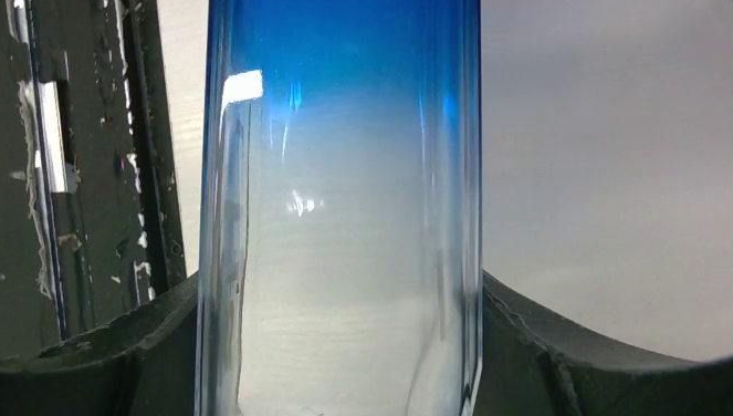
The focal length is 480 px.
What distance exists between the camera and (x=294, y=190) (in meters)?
0.094

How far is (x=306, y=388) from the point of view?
0.092m

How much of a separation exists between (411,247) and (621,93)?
0.218 m

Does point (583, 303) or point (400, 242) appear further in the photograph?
point (583, 303)

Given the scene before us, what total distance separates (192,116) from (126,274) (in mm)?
102

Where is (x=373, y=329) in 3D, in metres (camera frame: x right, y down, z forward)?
(0.001, 0.023, 0.091)

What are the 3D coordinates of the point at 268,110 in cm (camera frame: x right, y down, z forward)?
(-2.0, -2.0, 9.6)

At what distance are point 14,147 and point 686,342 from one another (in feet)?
1.304

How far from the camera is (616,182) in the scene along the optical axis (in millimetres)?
256

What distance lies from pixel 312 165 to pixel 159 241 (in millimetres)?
221

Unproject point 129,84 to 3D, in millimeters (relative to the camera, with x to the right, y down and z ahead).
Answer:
(-144, -75, 284)

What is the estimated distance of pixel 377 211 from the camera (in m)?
0.093

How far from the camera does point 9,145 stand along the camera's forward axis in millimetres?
285

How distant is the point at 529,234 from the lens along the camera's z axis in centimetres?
25.9

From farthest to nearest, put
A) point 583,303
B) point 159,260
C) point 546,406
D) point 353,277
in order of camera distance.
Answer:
point 159,260, point 583,303, point 353,277, point 546,406

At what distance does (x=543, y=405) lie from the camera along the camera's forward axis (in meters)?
0.073

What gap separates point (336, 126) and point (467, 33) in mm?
34

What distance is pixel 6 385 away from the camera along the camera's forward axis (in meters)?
0.044

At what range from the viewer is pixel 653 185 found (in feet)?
0.833

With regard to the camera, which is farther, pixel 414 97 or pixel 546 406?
pixel 414 97

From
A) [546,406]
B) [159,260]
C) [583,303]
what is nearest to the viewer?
[546,406]

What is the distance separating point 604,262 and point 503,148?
7.9 cm

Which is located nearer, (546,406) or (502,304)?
(546,406)
